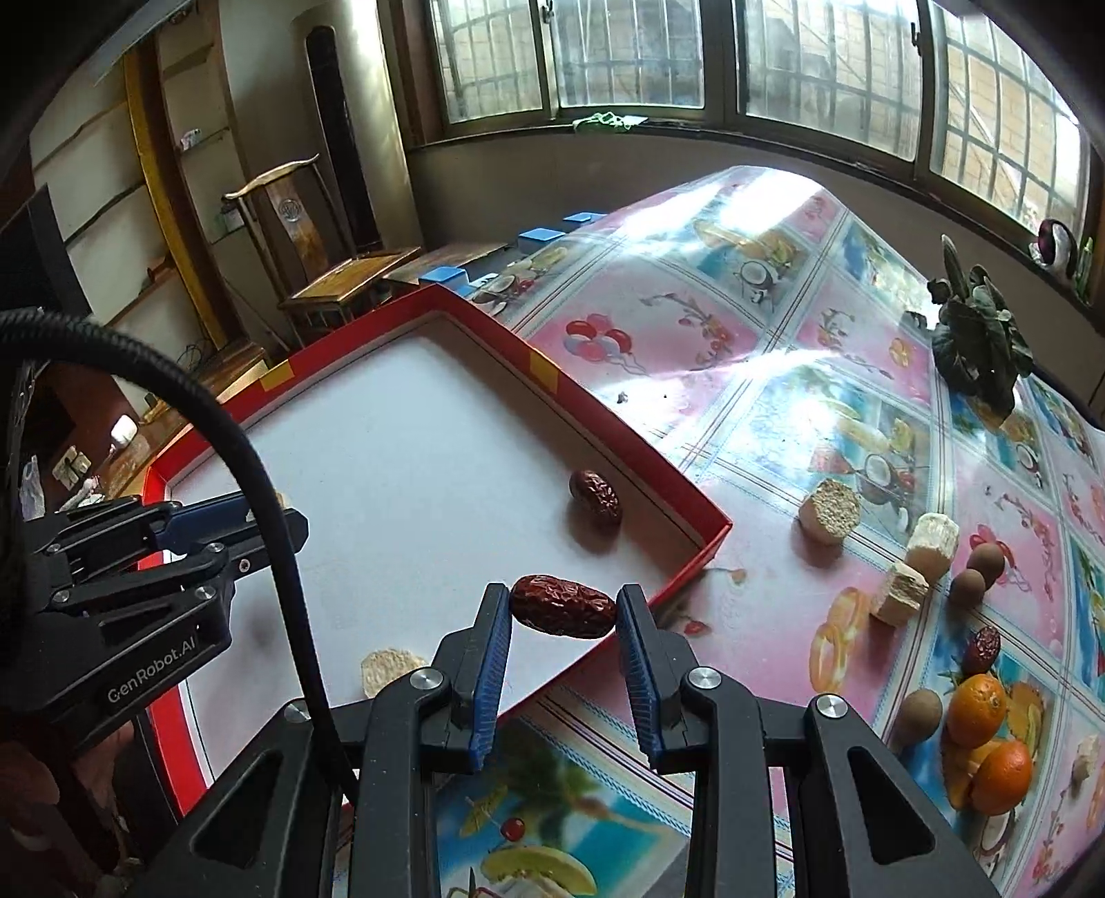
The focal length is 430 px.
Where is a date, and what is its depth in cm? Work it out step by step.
Pixel: (546, 603)
Opposite edges: (555, 635), (569, 581)
Apparent size = sqrt((569 - 555)^2 + (635 - 581)^2) = 56 px
Physical size ≈ 1.6 cm
Distance from the camera = focal length * physical size / apparent size = 430 * 1.6 / 56 = 12.3 cm
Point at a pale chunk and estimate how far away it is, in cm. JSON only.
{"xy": [903, 590], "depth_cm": 12.9}
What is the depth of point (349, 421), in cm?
23.5
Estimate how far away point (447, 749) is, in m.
0.064
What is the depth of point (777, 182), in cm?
34.4
